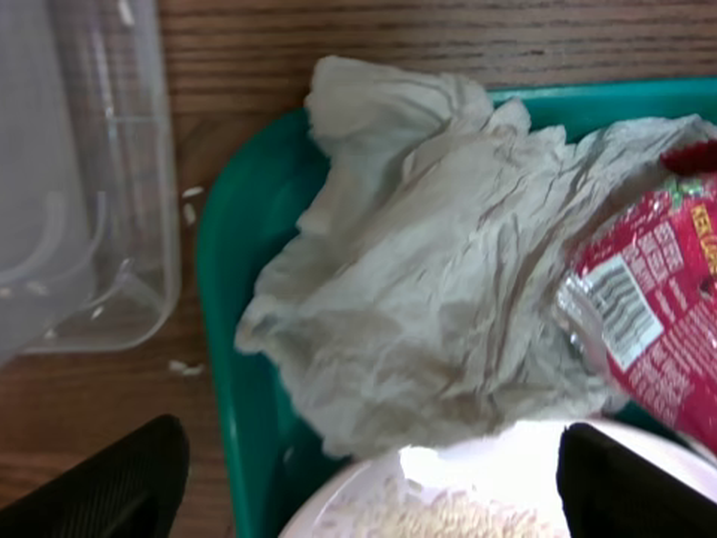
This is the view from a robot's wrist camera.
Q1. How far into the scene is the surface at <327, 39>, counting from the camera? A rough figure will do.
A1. Approx. 6 in.

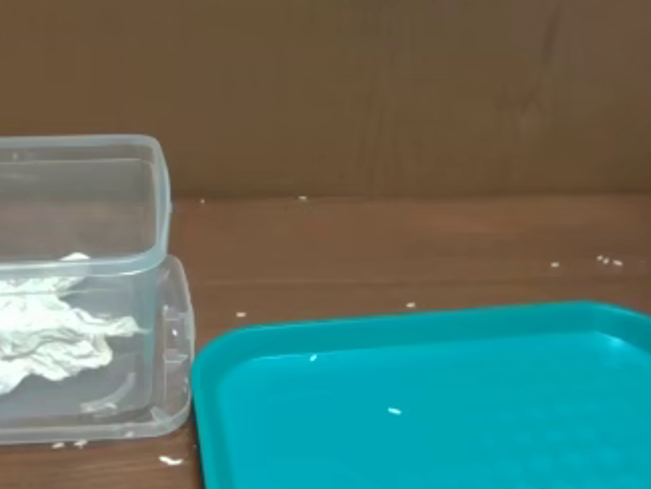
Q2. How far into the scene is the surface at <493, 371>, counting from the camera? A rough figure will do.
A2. Approx. 16 in.

